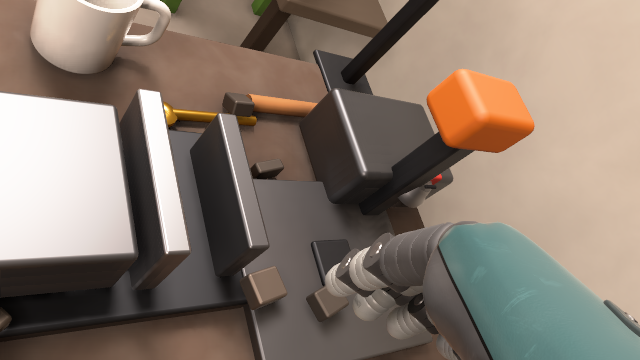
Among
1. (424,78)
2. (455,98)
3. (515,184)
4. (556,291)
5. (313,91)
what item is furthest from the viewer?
(424,78)

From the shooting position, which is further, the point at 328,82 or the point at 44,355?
the point at 328,82

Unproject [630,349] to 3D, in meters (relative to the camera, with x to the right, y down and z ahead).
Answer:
(0.050, 0.027, 0.082)

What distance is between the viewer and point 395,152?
22.96 inches

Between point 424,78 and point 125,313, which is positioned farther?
point 424,78

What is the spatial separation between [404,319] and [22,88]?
400 millimetres

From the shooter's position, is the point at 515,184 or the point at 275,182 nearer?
the point at 275,182

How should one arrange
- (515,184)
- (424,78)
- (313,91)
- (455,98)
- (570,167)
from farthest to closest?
(424,78) → (515,184) → (570,167) → (313,91) → (455,98)

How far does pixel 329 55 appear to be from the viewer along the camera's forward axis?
73.9cm

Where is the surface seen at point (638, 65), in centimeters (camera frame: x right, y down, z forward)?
(63.4, -22.8, 101.0)

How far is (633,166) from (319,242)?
0.796 m

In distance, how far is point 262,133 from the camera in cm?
58.9

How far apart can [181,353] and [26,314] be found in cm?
12.0

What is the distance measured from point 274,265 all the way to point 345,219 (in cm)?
12.0

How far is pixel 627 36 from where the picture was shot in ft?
3.372

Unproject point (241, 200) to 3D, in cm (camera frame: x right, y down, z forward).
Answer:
(-6.4, 1.7, 41.4)

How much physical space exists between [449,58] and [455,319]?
134.6cm

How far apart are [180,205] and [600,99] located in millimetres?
999

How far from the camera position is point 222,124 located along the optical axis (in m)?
0.442

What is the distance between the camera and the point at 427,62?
56.16 inches

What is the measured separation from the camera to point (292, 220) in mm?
530

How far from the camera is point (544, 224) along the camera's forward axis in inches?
45.22

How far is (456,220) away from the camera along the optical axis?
1.333 m
